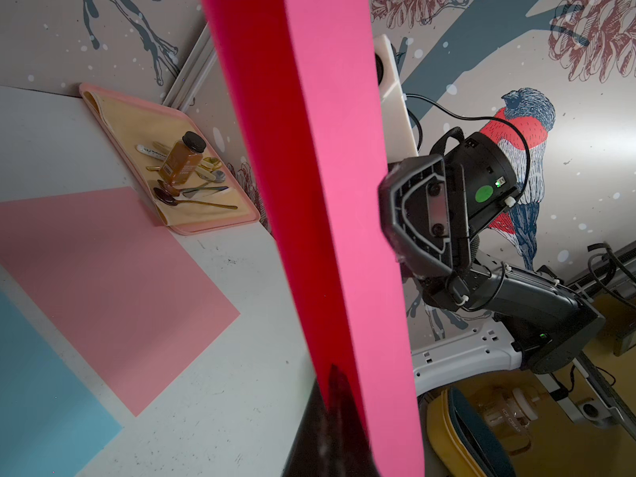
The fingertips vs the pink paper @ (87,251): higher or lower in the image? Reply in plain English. In the image, the fingertips appear lower than the pink paper @ (87,251).
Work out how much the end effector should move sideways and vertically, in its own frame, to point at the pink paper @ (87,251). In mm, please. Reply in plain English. Move the gripper 332 mm to the left and 100 mm down.
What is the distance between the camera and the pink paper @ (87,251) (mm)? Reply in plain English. Maybe 370 mm.
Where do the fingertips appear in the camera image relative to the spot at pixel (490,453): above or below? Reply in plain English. In the camera image, the fingertips are above the spot at pixel (490,453).
